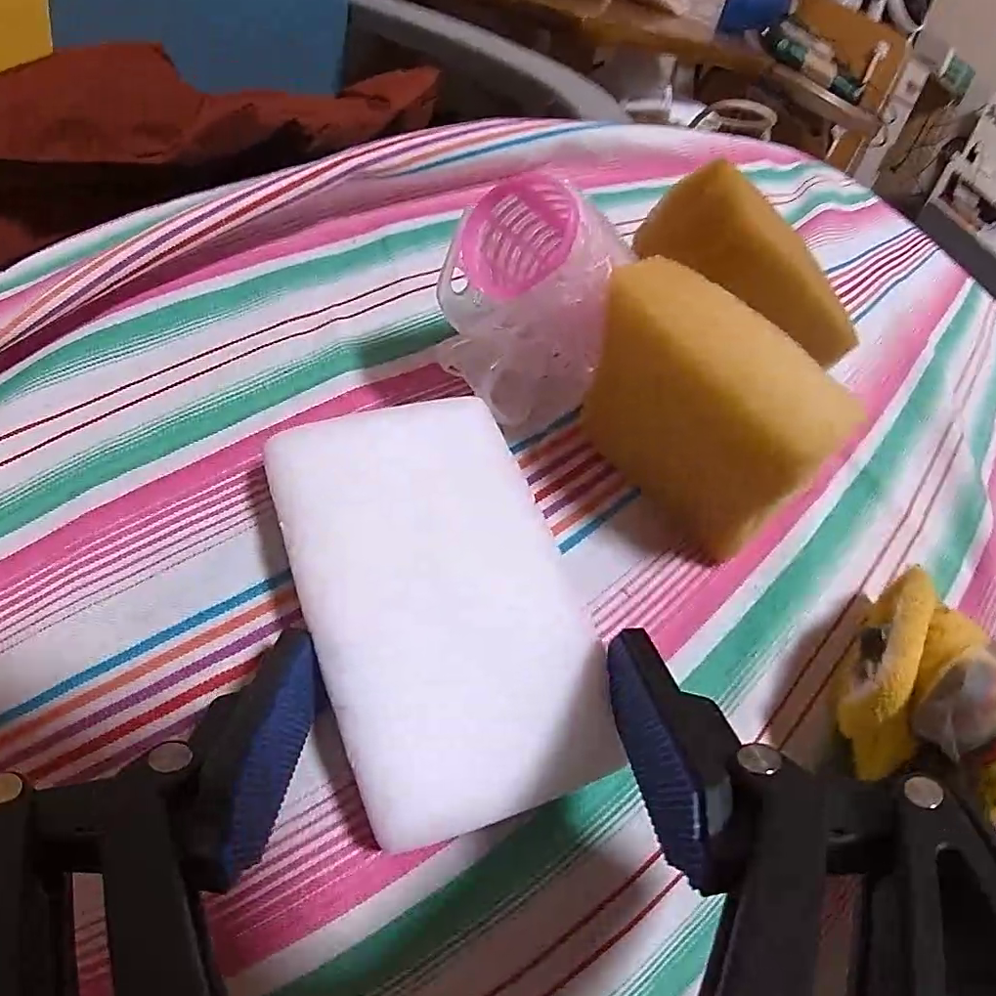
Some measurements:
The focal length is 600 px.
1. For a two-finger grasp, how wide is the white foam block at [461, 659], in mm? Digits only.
54
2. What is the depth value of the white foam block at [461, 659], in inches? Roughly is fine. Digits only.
4
